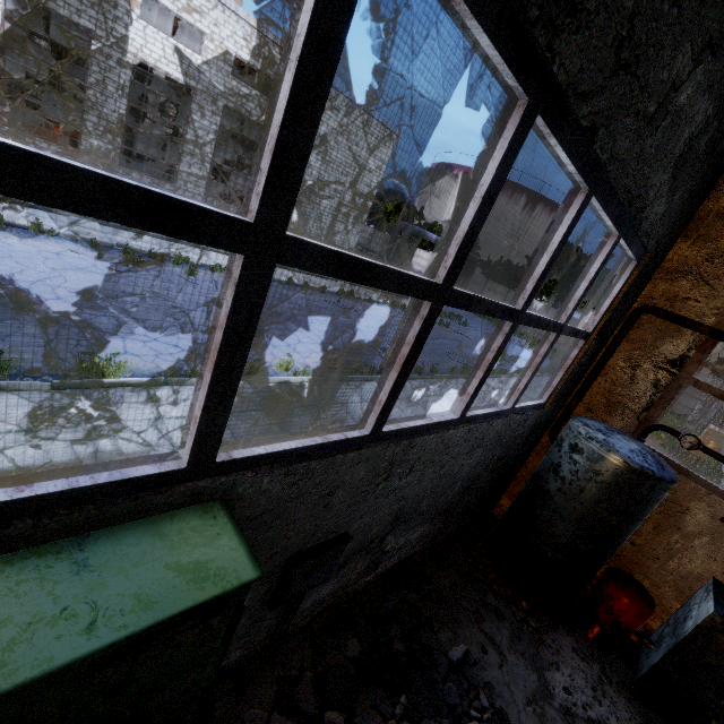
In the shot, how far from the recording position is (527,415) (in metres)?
5.15

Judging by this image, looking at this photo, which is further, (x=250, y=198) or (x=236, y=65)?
(x=236, y=65)

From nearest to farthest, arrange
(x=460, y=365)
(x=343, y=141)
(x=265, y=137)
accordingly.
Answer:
(x=265, y=137)
(x=460, y=365)
(x=343, y=141)

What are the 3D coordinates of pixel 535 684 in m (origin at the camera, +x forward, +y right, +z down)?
(4.38, 2.10, 3.90)

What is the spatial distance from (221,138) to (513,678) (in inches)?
1408

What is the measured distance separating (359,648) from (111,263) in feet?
41.3

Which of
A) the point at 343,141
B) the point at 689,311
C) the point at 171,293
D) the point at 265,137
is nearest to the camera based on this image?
the point at 265,137

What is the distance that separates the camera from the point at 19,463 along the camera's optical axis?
446 cm

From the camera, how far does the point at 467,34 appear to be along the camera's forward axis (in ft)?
5.28

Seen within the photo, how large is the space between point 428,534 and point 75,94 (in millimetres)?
42090

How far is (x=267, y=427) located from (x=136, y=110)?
3912 cm

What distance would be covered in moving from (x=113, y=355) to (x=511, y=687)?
765 cm

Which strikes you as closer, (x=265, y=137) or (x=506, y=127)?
(x=265, y=137)

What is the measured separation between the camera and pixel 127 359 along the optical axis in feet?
23.8

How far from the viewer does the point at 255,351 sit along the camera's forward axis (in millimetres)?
9828

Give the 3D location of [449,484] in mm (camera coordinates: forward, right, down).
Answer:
(4496, 1089, 1524)

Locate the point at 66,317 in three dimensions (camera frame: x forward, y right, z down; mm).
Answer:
(7730, -6317, -954)

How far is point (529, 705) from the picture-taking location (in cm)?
413

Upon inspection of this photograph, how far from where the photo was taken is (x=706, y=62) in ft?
9.64

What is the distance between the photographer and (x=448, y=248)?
2.25 m

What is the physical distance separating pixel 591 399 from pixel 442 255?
524 centimetres

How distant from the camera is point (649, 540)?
5.53m

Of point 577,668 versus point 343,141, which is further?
point 343,141
